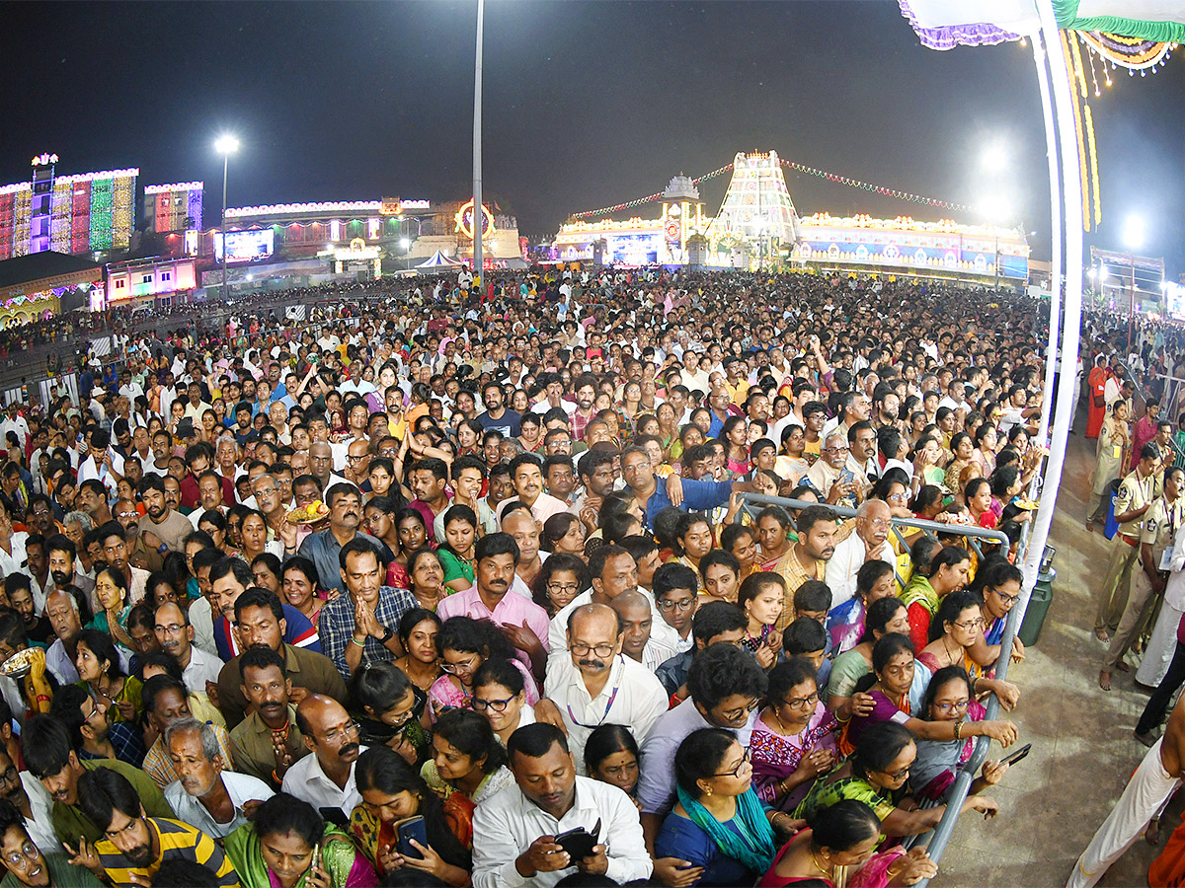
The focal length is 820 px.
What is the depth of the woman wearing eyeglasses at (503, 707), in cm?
299.2
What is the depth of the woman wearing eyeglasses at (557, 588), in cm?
392.0
